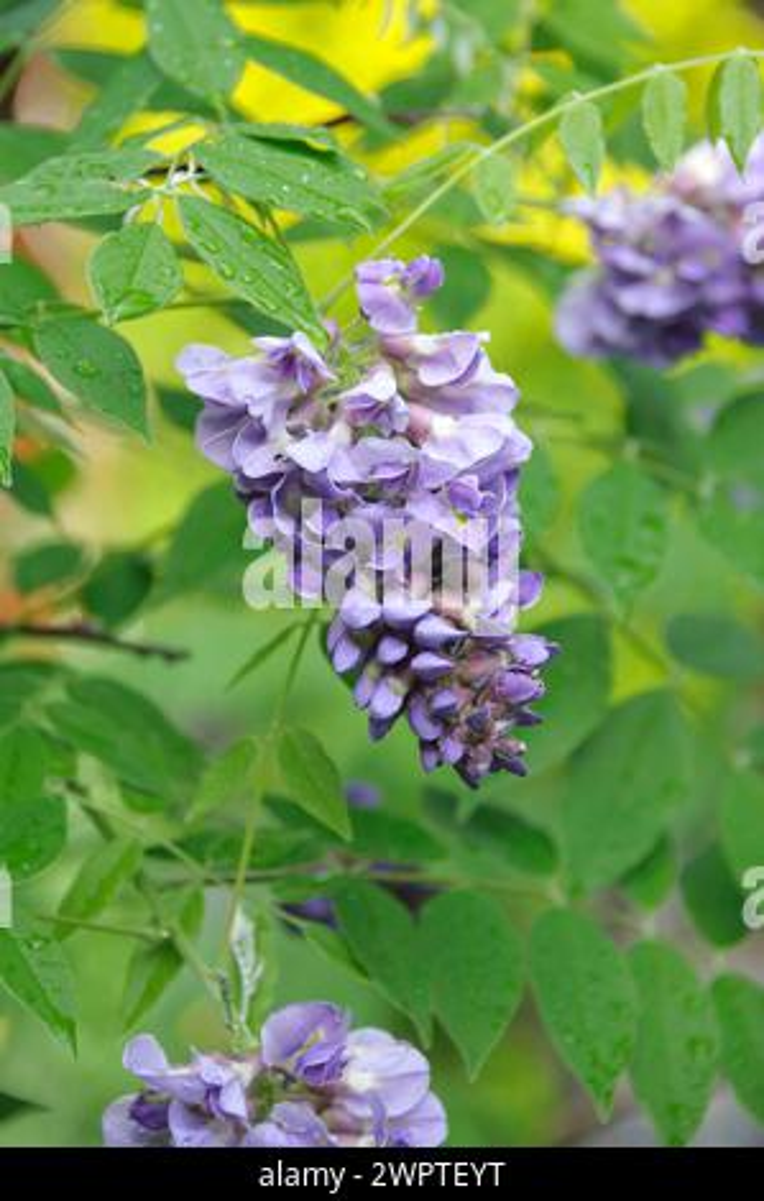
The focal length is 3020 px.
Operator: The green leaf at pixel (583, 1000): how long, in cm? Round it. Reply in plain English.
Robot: Around 4 cm, longest side.
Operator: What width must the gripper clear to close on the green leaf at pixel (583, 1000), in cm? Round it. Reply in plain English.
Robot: It measures about 2 cm.
